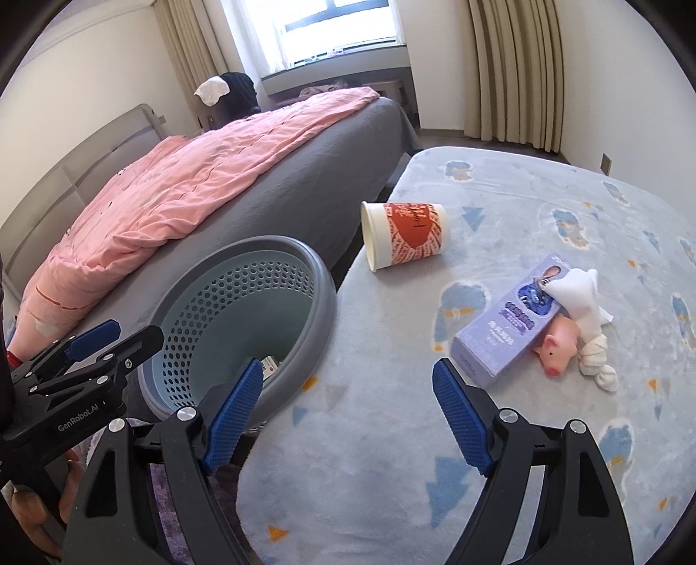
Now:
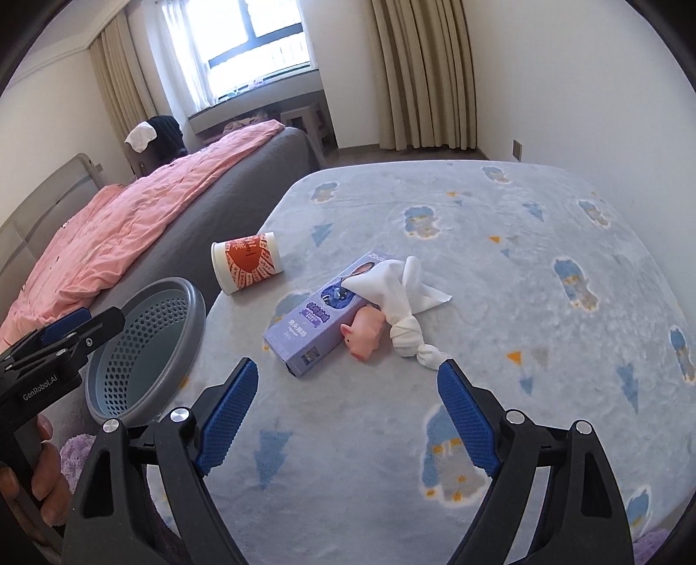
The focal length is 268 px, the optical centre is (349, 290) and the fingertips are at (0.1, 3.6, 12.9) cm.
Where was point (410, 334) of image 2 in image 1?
[603, 354]
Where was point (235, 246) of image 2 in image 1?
[398, 211]
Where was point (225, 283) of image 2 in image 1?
[375, 254]
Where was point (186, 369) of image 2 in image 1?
[314, 363]
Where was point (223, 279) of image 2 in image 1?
[377, 250]
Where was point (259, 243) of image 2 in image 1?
[428, 214]
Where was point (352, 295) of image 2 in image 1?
[550, 301]
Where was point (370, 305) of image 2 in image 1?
[564, 315]
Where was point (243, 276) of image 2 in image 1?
[405, 251]
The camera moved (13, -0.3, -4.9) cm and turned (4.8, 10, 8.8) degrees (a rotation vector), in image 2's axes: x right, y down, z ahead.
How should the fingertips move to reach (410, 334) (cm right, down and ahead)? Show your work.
Same point in image 1: (603, 354)
Lens distortion: too large to triangulate
Depth by eye ~ 21.2 cm
Right of the camera ~ 5.0 cm
Down from the camera ~ 3.6 cm
Offset = (right, down, depth) - fingertips = (5.0, 3.6, 21.2) - (0.1, 3.6, 12.9) = (4.9, 0.0, 8.3) cm
Between the fingers? no
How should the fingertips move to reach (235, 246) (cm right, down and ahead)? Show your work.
Same point in image 1: (398, 211)
Lens distortion: too large to triangulate
Depth by eye ~ 30.0 cm
Right of the camera ~ -13.8 cm
Down from the camera ~ -5.4 cm
Offset = (right, down, depth) - fingertips = (-13.8, -5.4, 30.0) - (0.1, 3.6, 12.9) = (-13.9, -9.0, 17.1) cm
Between the fingers? no
